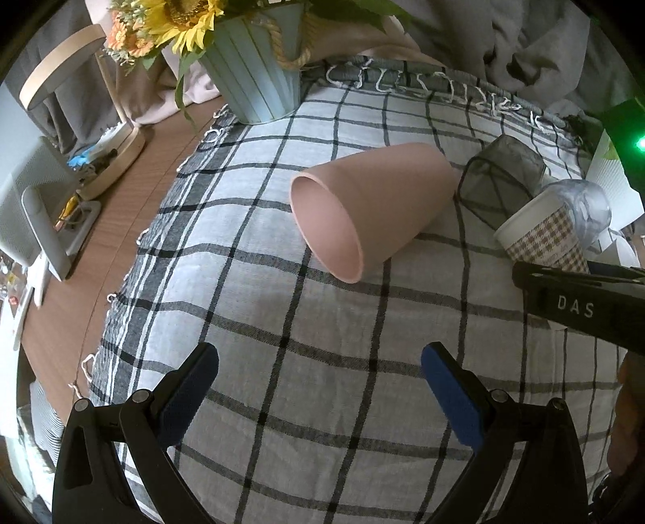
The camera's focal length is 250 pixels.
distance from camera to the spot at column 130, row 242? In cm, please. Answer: 22.4 cm
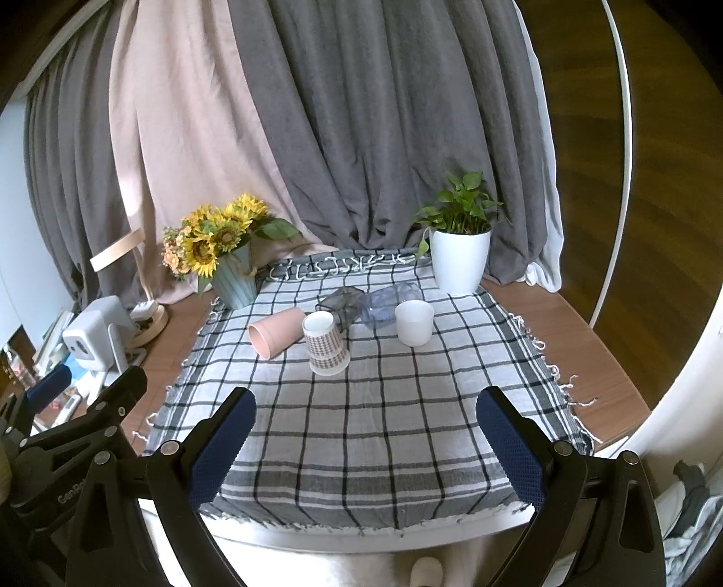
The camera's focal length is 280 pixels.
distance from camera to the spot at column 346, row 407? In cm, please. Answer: 39.8 cm
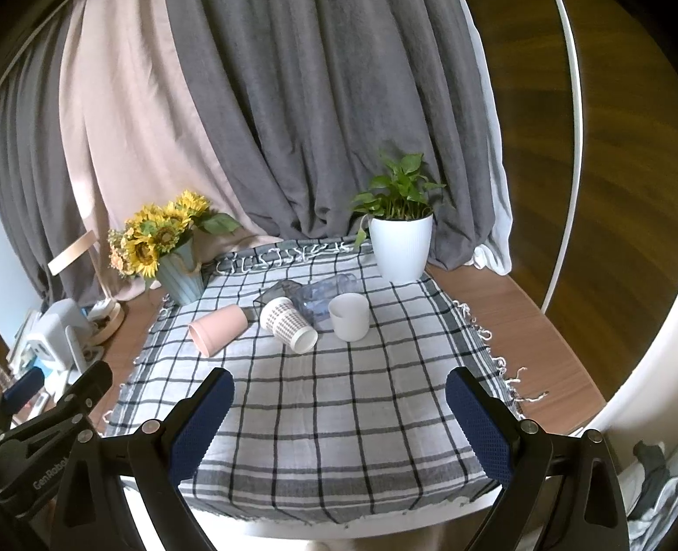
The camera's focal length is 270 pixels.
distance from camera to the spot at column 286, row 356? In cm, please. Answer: 44.3 cm
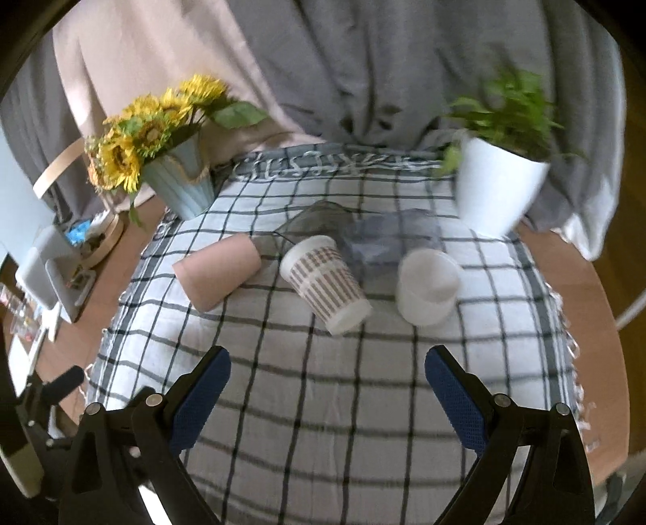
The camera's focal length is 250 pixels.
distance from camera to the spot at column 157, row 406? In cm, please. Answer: 6.1 cm
